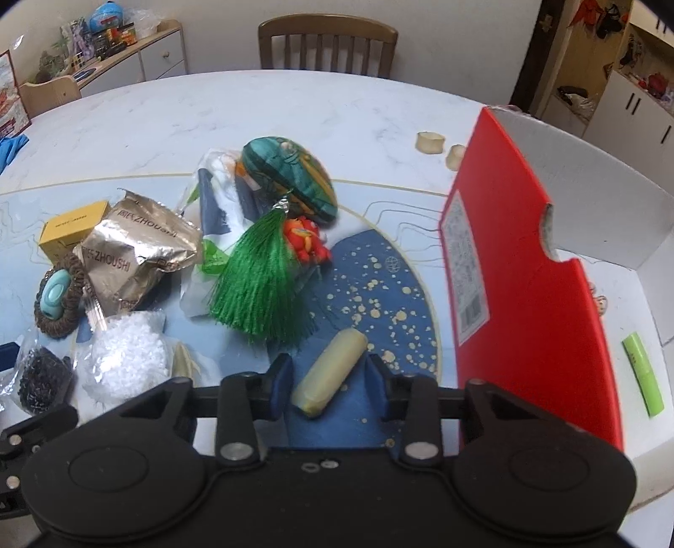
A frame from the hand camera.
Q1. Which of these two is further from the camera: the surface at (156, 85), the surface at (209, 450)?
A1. the surface at (156, 85)

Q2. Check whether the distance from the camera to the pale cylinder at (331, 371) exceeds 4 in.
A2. yes

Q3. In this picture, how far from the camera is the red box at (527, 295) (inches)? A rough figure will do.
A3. 4 in

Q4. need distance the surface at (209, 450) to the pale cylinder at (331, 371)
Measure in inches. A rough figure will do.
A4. 3 in

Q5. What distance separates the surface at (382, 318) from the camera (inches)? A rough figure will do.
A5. 7 in

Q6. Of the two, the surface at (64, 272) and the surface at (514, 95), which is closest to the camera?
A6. the surface at (64, 272)

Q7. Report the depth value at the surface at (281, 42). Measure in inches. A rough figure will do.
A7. 31 in

